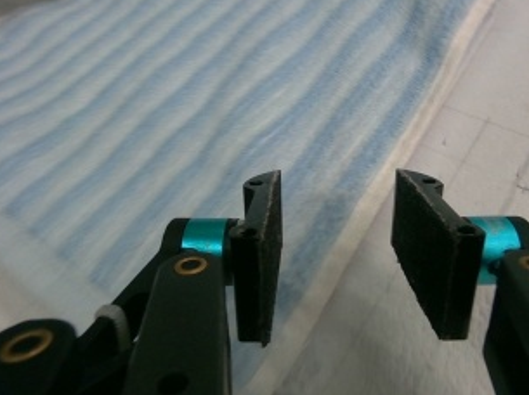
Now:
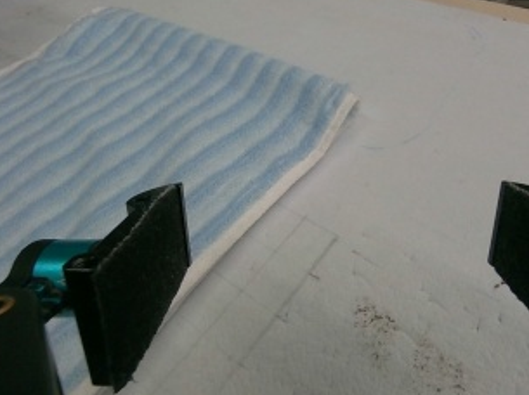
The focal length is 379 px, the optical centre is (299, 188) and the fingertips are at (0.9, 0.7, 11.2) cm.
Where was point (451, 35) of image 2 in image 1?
out of view
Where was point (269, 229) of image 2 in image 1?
[446, 136]
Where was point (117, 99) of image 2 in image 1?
out of view
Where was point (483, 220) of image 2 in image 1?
out of view
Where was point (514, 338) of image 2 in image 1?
out of view
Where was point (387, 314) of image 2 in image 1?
out of view
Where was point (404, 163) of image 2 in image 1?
out of view
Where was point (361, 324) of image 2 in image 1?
out of view
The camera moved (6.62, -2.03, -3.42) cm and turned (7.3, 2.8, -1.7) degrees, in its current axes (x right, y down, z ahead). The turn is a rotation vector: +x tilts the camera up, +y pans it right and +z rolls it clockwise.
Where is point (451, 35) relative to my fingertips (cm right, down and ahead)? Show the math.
Match in image 1: out of view, so can't triangulate
Depth ≈ 30.0 cm
Right of the camera ≈ 12.2 cm
Down from the camera ≈ -12.2 cm
From the fingertips = (right, down, depth) − fingertips = (12.2, -12.2, 30.0) − (0.9, 0.7, 11.2) = (11.3, -12.9, 18.8) cm
Is that point where the fingertips would close? no
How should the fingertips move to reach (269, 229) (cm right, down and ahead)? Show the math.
Match in image 1: (446, 136)
Lens distortion: small
Corrected for the turn = (446, 136) rotated by (-7.3, -2.8, 1.7) degrees = (425, 189)
Disparity in x = 425 − 269 = 156 px
Pixels from centre = 425 − 299 = 126 px
Depth = (focal length × move right − pixels from centre × move ahead) / disparity = (379 × 6.62 − 126 × (-3.42)) / 156 = (2508.98 − (-430.92)) / 156 = 2939.9 / 156 = 18.8 cm
Right of the camera = (x − centre x) × depth / focal length = (269 − 299) × 18.8 / 379 = -1.5 cm
Down from the camera = (y − centre y) × depth / focal length = (229 − 188) × 18.8 / 379 = 2.0 cm
From the fingertips = (right, down, depth) − fingertips = (-1.5, 2.0, 18.8) − (0.9, 0.7, 11.2) = (-2.4, 1.3, 7.6) cm
Is that point where the fingertips would close? no
